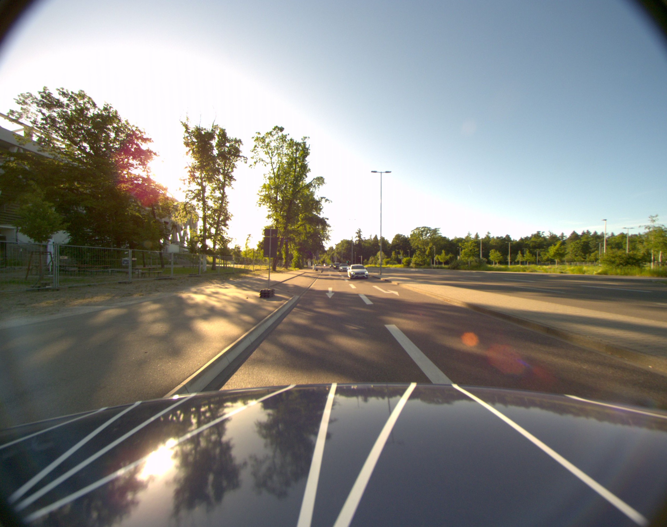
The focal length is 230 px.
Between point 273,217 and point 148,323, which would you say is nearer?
point 148,323

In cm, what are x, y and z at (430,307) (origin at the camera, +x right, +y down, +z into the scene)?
(349, 149, 849)

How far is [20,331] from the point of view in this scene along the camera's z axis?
516 cm

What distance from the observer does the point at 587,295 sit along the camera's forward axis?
414 inches

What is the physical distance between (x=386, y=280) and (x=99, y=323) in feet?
56.1

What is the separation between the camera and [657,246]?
19.3 metres

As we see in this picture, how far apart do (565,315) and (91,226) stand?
36101 millimetres

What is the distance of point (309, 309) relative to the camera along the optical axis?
8.81 m

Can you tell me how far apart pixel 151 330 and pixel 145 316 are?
1725 mm

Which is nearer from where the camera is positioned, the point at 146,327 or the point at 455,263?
the point at 146,327

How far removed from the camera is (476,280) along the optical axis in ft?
62.8

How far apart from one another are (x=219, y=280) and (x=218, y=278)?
1.93m

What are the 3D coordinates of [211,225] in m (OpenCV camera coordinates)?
(-14.92, -4.89, 28.38)

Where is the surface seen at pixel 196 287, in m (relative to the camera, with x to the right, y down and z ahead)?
(-8.26, 1.24, 13.98)

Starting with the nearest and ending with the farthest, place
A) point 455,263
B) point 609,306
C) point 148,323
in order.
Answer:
point 148,323 < point 609,306 < point 455,263

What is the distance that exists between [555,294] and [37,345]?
1706cm

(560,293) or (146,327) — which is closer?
(146,327)

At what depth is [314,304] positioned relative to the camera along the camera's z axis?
10.0 m

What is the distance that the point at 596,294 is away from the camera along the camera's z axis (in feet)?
34.7

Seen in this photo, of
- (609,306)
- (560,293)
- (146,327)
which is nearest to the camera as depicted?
(146,327)

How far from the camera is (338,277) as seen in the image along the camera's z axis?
2671 centimetres

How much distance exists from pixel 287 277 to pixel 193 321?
17983 millimetres

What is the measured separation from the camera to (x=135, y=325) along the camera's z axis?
5.81 meters
